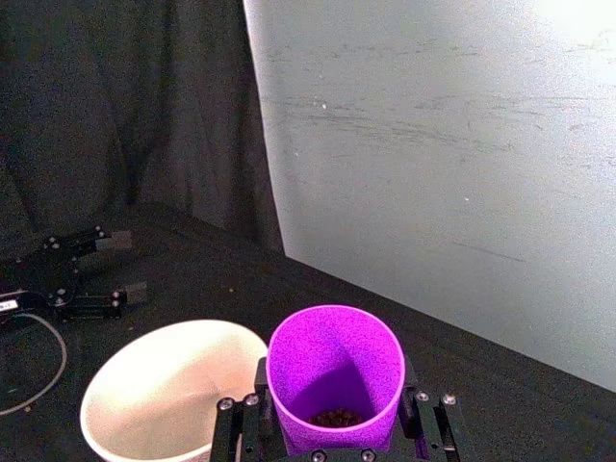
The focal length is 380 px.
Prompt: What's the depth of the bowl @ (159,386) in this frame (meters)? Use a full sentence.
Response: The bowl @ (159,386) has a depth from the camera of 0.327 metres.

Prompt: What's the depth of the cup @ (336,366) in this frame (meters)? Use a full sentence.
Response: The cup @ (336,366) has a depth from the camera of 0.168 metres.

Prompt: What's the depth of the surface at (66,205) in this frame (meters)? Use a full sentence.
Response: The surface at (66,205) has a depth from the camera of 0.790 metres.

